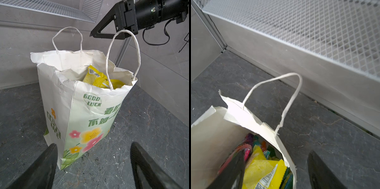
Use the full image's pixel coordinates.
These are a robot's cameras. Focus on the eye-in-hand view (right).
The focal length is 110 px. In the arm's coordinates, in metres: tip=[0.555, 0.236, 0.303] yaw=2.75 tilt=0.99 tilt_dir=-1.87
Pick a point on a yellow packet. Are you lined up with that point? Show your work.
Yellow packet: at (263, 170)
Spot straight below the gripper: (280, 156)
Gap right in the picture ≈ -0.037 m
Gap up in the picture ≈ -0.018 m
Picture right, in the arm's axes = (cos(yaw), sin(yaw)) = (cos(2.75), sin(2.75)) = (-0.924, 0.382)
Picture up, in the arm's axes = (-sin(yaw), cos(yaw)) = (-0.382, -0.924)
Move = gap right * picture right + gap up * picture up = -0.037 * (-0.924, 0.382) + (-0.018) * (-0.382, -0.924) = (0.041, 0.002) m
Goal = tip + move = (0.555, 0.236) + (0.041, 0.002) = (0.596, 0.238) m
Distance to move = sqrt(0.041^2 + 0.002^2) = 0.041 m
Lined up (within 0.02 m)? 0.041 >= 0.02, so no
